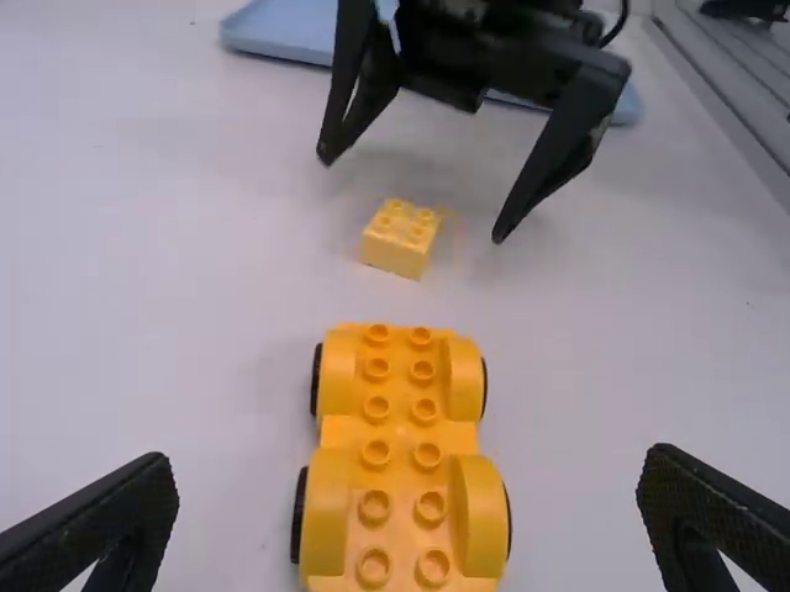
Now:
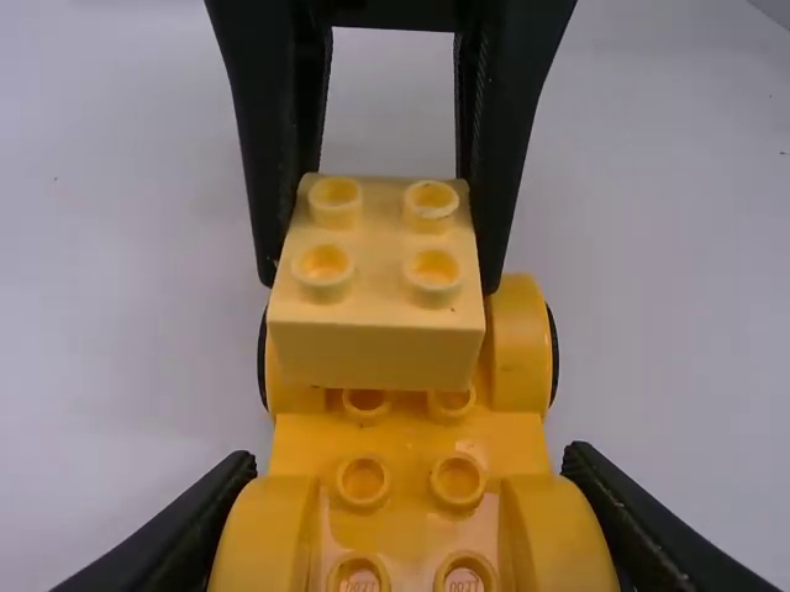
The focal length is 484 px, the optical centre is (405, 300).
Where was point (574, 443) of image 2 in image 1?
on the gripper
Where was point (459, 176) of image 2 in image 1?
moved
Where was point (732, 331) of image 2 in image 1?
[678, 429]
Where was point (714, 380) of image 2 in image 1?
hidden
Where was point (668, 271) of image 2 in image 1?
[643, 381]
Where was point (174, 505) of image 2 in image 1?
on the gripper
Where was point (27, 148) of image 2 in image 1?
[214, 205]
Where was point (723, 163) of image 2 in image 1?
[700, 309]
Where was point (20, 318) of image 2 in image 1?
[220, 331]
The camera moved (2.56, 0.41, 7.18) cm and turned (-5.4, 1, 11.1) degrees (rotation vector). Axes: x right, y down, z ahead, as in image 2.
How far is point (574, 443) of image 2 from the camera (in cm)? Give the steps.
Same point in image 1: it moves with the camera, so can't triangulate
Estimated depth ≈ 9.0 cm
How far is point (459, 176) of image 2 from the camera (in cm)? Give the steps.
Same point in image 1: it moved, so can't triangulate
Estimated depth ≈ 10.8 cm
